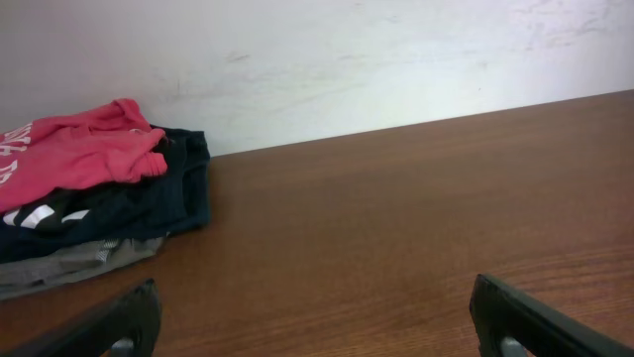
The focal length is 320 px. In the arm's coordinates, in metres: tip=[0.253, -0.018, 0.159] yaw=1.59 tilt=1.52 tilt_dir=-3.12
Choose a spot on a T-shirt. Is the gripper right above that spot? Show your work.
T-shirt: at (75, 154)
Where the gripper would land: below the image
Gap right in the image ≈ -0.295 m
Gap up in the image ≈ 0.275 m
Image right, in the arm's axes = (cos(yaw), sin(yaw)) = (cos(1.59), sin(1.59)) = (-0.019, 1.000)
Image up, in the arm's axes = (-sin(yaw), cos(yaw)) = (-1.000, -0.019)
Move = gap right * image right + gap up * image up = -0.295 * (-0.019, 1.000) + 0.275 * (-1.000, -0.019) = (-0.269, -0.300) m
Goal = tip + move = (0.253, -0.018) + (-0.269, -0.300) = (-0.016, -0.318) m
Length of the move = sqrt((-0.269)^2 + (-0.300)^2) = 0.403 m
Lined up (within 0.02 m)? 0.403 >= 0.02, so no
